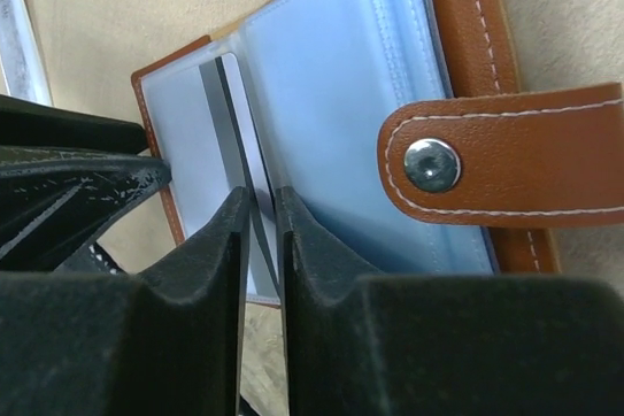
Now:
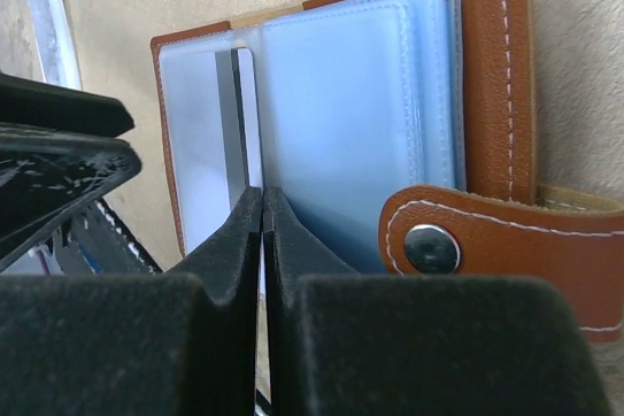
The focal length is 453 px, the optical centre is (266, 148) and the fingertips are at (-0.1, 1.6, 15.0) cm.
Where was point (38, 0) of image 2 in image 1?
[5, 27]
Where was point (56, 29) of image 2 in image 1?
[26, 56]
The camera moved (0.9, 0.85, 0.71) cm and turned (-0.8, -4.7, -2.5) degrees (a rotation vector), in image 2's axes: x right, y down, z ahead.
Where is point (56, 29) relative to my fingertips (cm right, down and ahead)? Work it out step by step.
Same point in image 1: (26, 56)
Lens distortion: small
Without the rotation = (26, 56) rotated by (0.8, 4.7, 2.5) degrees = (75, 44)
Parallax in x = 75 − 56 = 19 px
Pixels from centre = 75 − 266 = -191 px
Depth = (focal length × move right − pixels from centre × move ahead) / parallax = (453 × 0.9 − (-191) × 0.71) / 19 = (407.7 − (-135.61)) / 19 = 543.31 / 19 = 28.6 cm
Right of the camera ≈ -13.4 cm
Down from the camera ≈ -7.6 cm
From the fingertips = (right, down, depth) − fingertips = (-13.4, -7.6, 28.6) − (-0.1, 1.6, 15.0) = (-13.3, -9.2, 13.6) cm
Between the fingers? no
